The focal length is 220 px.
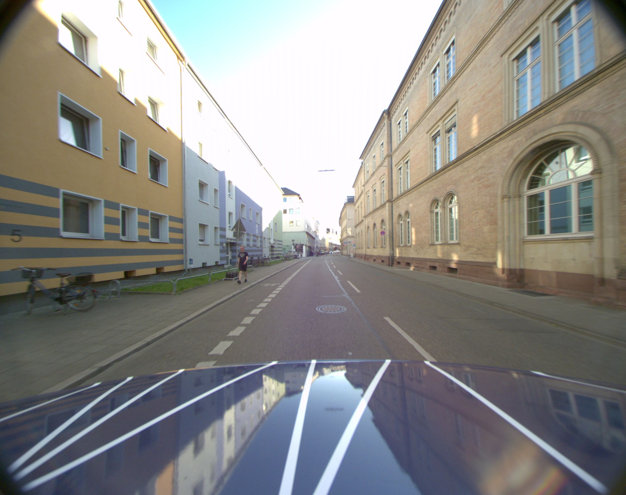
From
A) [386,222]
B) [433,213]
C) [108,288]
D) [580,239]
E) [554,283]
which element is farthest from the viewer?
[386,222]

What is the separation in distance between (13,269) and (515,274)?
1483 centimetres

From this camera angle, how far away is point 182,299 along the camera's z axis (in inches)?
289

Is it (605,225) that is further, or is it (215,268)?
(215,268)

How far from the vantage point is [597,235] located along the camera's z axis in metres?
5.48

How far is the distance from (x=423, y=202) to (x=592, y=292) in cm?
938

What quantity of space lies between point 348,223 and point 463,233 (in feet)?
144

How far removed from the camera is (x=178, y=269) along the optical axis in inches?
460

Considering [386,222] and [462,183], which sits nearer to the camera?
[462,183]

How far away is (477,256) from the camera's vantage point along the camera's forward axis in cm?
970

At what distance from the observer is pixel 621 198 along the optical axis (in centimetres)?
510

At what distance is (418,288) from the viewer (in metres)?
9.19

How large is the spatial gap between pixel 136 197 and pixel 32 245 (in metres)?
3.90

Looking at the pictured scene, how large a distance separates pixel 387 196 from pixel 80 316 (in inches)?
798

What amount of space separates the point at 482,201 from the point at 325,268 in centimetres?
1146

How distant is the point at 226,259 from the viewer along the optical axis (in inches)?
681

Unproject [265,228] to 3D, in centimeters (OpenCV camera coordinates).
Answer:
(-640, -279, 2862)

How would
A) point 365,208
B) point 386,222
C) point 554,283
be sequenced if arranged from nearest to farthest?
point 554,283, point 386,222, point 365,208

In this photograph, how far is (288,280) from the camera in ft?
41.9

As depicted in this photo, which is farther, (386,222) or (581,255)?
(386,222)

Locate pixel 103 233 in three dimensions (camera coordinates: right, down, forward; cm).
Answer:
(-725, -56, 755)

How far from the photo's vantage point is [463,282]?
9.83m

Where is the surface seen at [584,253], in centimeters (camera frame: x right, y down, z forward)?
(761, 9, 619)
